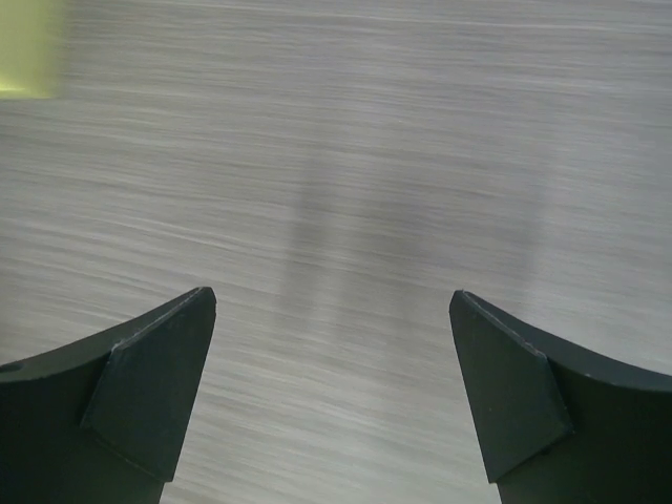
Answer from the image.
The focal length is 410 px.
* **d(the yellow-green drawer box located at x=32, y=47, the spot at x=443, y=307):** 13.6 in.
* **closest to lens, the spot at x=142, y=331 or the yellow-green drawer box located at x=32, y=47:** The spot at x=142, y=331.
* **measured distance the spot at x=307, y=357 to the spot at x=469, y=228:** 5.1 in.
